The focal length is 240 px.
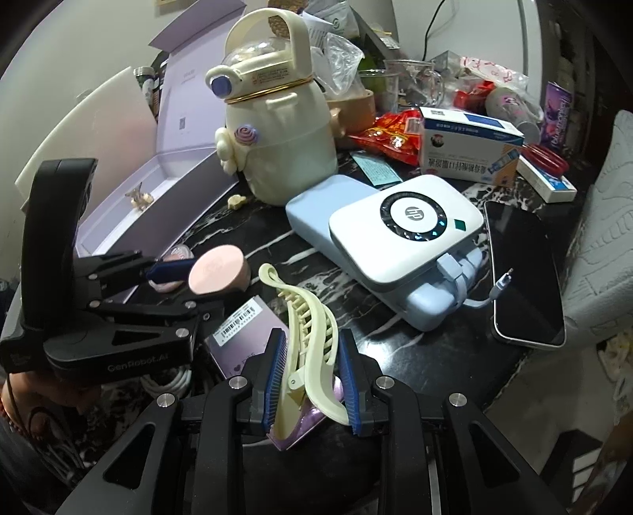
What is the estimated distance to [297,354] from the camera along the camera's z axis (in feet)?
0.36

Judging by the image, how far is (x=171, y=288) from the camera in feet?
0.67

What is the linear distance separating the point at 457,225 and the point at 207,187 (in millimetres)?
269

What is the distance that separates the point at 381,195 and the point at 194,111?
309 mm

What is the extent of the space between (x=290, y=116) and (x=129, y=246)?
200 mm

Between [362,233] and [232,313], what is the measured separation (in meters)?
0.10

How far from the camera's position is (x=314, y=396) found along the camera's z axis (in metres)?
0.09

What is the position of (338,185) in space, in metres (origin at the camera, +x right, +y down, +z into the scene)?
(0.023, -0.074, 0.202)

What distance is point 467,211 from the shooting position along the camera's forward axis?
131 mm

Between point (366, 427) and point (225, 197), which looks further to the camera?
point (225, 197)

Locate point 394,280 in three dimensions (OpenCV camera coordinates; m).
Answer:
(0.041, 0.005, 0.117)

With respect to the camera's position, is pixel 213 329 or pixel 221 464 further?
pixel 213 329

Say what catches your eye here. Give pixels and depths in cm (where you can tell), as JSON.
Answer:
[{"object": "phone", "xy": [522, 273]}, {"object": "white HP printer", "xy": [408, 234], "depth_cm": 12.8}]

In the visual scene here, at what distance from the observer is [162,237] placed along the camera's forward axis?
23.5 cm

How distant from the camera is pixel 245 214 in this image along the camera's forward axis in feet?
0.83

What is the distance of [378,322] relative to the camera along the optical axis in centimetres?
15.2

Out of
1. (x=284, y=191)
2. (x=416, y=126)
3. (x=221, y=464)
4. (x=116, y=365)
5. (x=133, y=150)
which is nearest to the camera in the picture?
(x=221, y=464)

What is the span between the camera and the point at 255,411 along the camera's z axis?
0.213 feet
